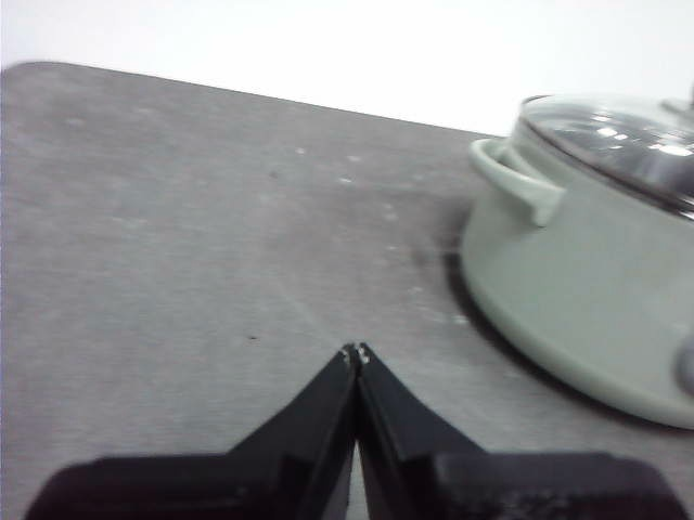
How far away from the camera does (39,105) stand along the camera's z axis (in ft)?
1.728

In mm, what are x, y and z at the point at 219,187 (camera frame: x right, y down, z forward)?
(-125, -67, 456)

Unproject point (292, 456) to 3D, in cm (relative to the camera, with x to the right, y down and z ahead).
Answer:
(-0.8, 2.4, 6.2)

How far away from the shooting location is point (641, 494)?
52 millimetres

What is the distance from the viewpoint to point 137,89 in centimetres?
63.6

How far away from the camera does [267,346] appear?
298 millimetres

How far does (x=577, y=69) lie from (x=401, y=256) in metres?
0.568

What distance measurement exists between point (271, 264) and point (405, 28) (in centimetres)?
50.3

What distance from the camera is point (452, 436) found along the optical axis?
0.279ft

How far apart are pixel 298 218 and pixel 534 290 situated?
0.719ft

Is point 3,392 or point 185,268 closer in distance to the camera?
point 3,392

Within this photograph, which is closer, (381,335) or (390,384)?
(390,384)

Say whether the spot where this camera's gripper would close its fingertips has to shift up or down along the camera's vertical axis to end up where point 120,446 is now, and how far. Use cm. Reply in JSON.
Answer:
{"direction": "down", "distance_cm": 5.8}

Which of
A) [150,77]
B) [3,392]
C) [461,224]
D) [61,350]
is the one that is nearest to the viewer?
[3,392]

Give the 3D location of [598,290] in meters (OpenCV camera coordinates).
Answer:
(0.133, 0.017, 0.271)

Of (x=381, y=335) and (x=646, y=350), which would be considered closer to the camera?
(x=646, y=350)

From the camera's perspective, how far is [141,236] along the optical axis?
1.195 ft

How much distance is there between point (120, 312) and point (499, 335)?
25.2cm

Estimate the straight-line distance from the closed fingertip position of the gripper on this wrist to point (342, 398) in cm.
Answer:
3.1

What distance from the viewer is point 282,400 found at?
26.7cm

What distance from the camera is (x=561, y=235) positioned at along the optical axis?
0.281 m

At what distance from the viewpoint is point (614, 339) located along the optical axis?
0.273 m

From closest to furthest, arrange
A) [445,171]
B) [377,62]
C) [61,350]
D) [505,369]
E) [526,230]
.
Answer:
[61,350], [526,230], [505,369], [445,171], [377,62]

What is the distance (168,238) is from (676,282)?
0.325 meters

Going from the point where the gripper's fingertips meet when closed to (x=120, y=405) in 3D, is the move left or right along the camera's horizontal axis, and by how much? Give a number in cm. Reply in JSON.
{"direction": "left", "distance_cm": 11.5}

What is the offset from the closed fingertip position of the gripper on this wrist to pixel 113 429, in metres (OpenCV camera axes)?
(-0.113, 0.053, 0.100)

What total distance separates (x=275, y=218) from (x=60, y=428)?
0.243 metres
